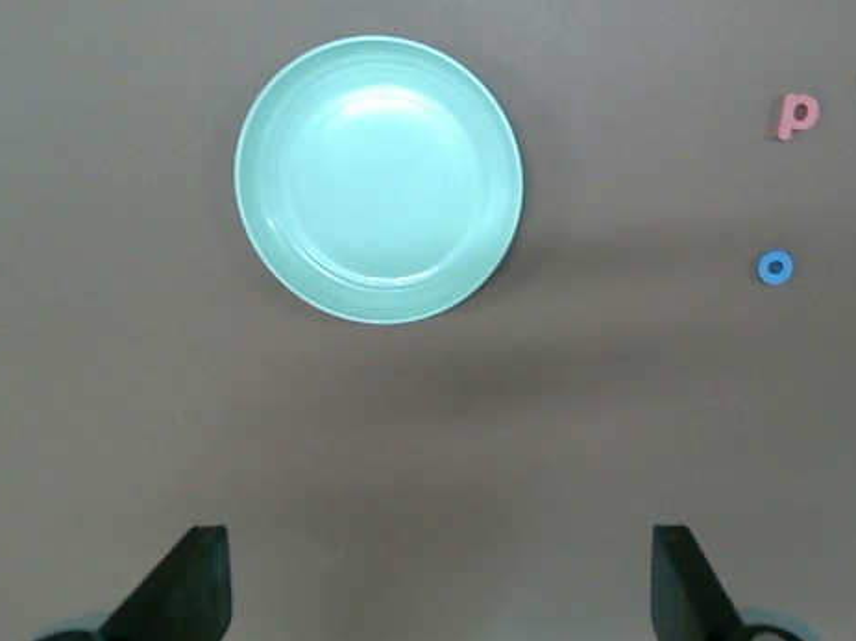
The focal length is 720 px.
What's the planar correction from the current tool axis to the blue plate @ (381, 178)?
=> left 6.6 cm, up 9.7 cm
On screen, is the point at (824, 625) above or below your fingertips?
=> below
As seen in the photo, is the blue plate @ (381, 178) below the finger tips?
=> no
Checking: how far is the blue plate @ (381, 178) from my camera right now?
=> about 50.8 cm
